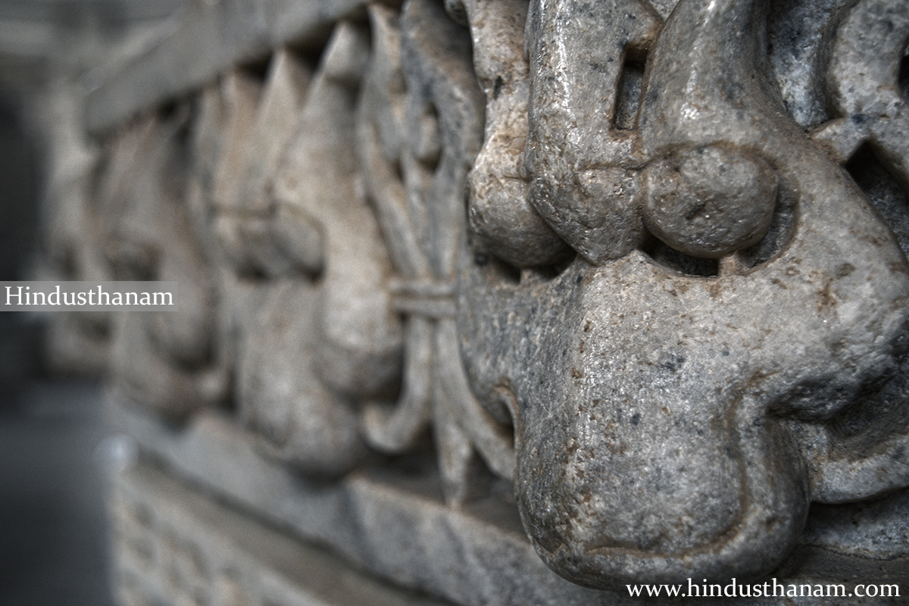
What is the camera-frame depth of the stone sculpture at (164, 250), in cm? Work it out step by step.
Opposite edges: (145, 117), (176, 421)
Real size across the line of sight ≈ 18.6 cm
Size in pixels = √((176 - 145)² + (421 - 117)²) = 306 px
Focal length ≈ 1850 px
Depth = focal length · real size / size in pixels = 1850 · 18.6 / 306 = 112.5 cm
